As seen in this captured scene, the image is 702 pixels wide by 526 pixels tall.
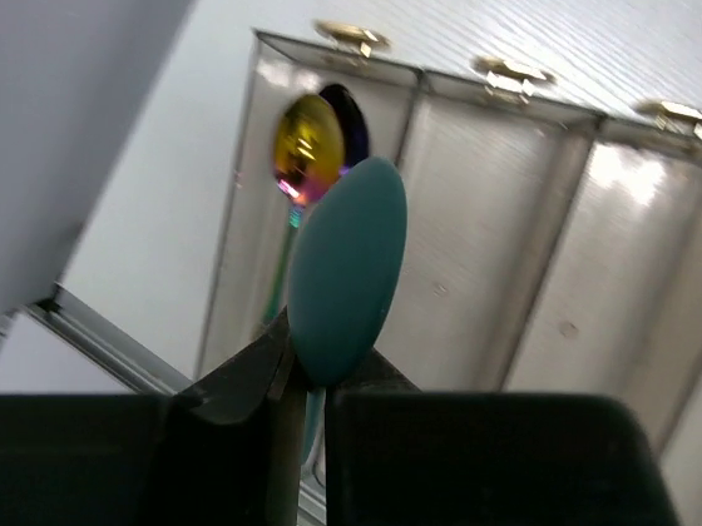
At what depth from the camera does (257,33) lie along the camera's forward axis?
28.3cm

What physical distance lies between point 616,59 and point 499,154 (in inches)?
2.93

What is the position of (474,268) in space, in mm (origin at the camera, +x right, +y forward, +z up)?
(73, 293, -3)

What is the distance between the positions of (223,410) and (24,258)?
0.348 meters

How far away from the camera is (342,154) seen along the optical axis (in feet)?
0.874

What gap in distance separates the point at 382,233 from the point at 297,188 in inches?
7.92

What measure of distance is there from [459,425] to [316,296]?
6.2 centimetres

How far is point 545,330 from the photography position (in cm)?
29.3

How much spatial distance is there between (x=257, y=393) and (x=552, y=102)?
0.236 metres

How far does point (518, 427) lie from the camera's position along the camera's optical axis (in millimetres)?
33

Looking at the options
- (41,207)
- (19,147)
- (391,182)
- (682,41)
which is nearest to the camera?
(391,182)

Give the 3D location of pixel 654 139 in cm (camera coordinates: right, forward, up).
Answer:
(14.8, 24.0, 6.0)

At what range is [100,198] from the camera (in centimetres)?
32.9

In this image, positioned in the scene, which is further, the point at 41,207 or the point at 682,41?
the point at 41,207

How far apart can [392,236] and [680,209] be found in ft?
0.808

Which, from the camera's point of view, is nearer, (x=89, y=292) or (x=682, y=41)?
(x=682, y=41)

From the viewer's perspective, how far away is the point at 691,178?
262 mm

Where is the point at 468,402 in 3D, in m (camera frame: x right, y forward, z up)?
(0.008, 0.035, -0.010)

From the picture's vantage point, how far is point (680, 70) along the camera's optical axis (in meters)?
0.253

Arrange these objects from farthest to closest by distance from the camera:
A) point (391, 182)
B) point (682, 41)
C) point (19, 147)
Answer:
point (19, 147), point (682, 41), point (391, 182)

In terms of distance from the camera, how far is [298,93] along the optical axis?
0.289m

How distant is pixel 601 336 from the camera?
0.944 feet

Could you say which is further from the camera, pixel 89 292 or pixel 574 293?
pixel 89 292
